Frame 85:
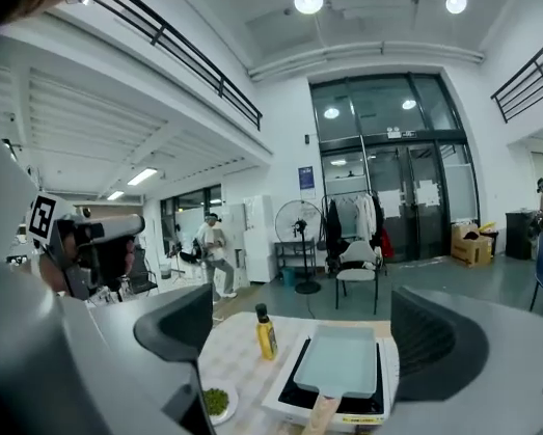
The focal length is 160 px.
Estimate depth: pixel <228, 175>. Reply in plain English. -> Looks like 3.92 metres.
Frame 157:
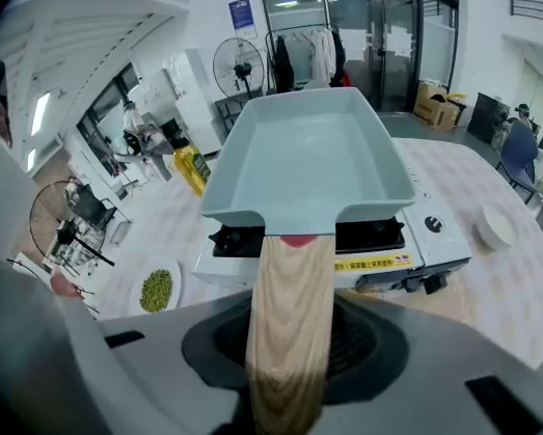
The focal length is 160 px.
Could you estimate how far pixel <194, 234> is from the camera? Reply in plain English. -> About 0.36 metres from the camera.
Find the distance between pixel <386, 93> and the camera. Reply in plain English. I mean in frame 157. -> 2.08 metres, roughly.
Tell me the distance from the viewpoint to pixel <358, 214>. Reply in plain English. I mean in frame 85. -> Somewhere near 2.61 metres.
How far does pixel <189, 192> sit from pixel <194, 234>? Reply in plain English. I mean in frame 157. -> Roughly 0.19 metres.
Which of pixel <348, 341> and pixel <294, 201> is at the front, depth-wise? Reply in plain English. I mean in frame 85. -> Pixel <348, 341> is nearer the lens.
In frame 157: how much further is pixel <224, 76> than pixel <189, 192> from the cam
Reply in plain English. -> 1.52 metres more distance.
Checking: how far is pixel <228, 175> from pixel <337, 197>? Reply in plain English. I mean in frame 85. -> Approximately 2.68 metres.
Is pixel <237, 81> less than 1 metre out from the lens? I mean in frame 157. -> no
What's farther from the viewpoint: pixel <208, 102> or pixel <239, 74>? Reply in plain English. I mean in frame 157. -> Pixel <208, 102>, I'd say.
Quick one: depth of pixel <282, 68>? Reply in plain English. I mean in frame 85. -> The depth is 2.91 metres.
